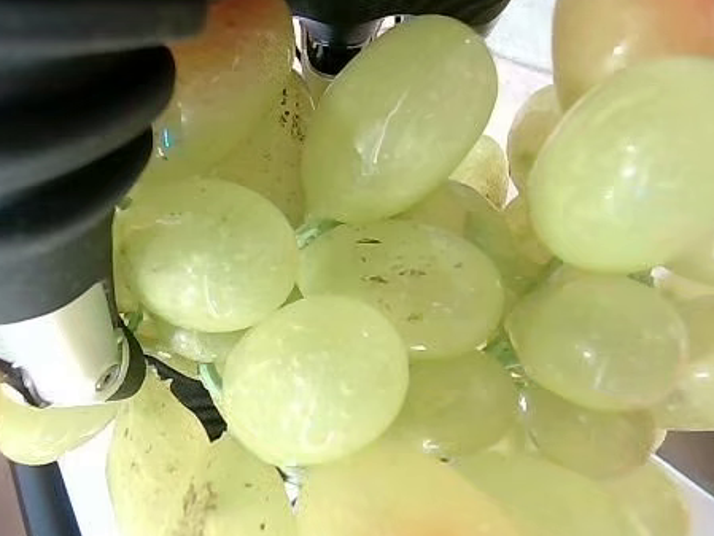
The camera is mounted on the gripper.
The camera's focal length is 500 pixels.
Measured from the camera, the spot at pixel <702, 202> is 3 inches away.
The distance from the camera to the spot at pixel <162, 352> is 4 inches.
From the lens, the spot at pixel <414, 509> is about 3 inches away.
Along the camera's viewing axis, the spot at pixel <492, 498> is 4 inches out.
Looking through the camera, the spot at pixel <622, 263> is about 4 inches away.
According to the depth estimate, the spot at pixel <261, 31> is 3 inches from the camera.
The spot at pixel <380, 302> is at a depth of 4 inches.
